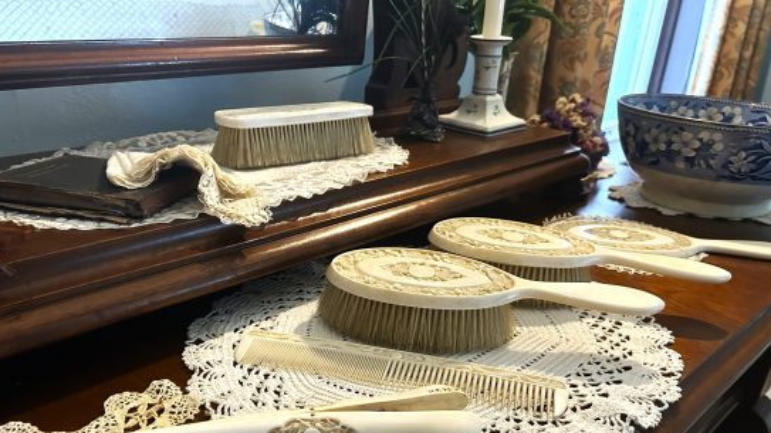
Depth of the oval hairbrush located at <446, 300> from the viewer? approximately 0.641 m
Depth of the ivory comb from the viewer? approximately 0.634 m
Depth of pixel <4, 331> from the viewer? approximately 0.578 m
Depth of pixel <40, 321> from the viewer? approximately 0.591 m
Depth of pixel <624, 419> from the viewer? approximately 0.602 m
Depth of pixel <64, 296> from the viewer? approximately 0.607 m
